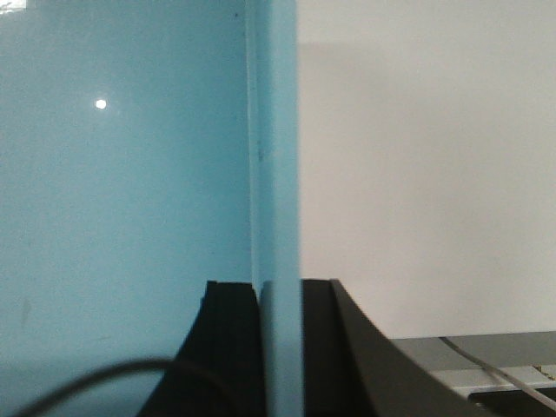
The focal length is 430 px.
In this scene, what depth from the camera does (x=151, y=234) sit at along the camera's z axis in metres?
0.18

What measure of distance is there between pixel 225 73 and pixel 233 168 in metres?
0.04

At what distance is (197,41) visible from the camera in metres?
0.18

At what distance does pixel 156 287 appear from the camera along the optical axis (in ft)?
0.59

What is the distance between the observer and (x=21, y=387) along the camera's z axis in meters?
0.19

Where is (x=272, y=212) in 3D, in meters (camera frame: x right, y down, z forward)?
(-0.001, 0.004, 0.096)

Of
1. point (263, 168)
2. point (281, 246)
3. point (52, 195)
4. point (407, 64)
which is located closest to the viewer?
point (281, 246)

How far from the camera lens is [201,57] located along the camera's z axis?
0.19 meters

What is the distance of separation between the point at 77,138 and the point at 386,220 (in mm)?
217

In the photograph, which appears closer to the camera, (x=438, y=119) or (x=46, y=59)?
(x=46, y=59)

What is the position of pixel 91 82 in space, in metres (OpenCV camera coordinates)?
(-0.077, -0.047, 0.180)

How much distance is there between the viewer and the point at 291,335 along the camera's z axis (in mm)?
78

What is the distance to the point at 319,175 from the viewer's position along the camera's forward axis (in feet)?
1.02

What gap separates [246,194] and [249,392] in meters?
0.13

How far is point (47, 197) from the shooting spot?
17.5cm

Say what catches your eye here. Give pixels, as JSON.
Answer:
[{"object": "cable", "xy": [509, 378]}]

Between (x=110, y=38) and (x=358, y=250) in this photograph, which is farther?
(x=358, y=250)
